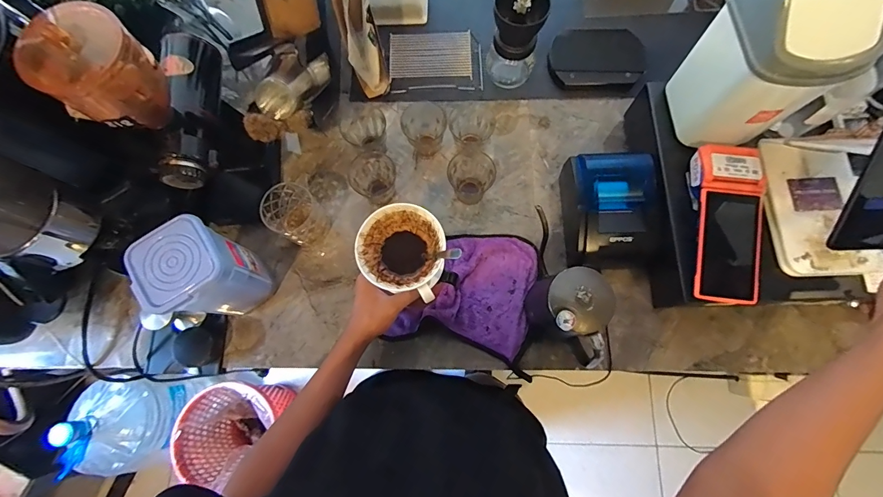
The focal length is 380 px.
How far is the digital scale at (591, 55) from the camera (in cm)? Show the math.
Edges: (547, 58), (645, 58)
True size ≈ 18.9 cm
Size in the image = 645 − 547 = 98 px
Distance from the camera = focal length × true size ÷ size in the image = 380 × 18.9 ÷ 98 = 73.3 cm
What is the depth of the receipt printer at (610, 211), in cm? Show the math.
Edges: (602, 153), (602, 268)
True size ≈ 18.8 cm
Size in the image = 268 − 153 = 115 px
Distance from the camera = focal length × true size ÷ size in the image = 380 × 18.8 ÷ 115 = 62.1 cm
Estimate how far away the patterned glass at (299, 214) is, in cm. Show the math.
Edges: (263, 196), (328, 230)
True size ≈ 12.4 cm
Size in the image = √((328 − 263)² + (230 − 196)²) = 73 px
Distance from the camera = focal length × true size ÷ size in the image = 380 × 12.4 ÷ 73 = 64.5 cm
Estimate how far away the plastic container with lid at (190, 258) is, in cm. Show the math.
Edges: (126, 269), (268, 269)
True size ≈ 21.3 cm
Size in the image = 268 − 126 = 142 px
Distance from the camera = focal length × true size ÷ size in the image = 380 × 21.3 ÷ 142 = 57.0 cm
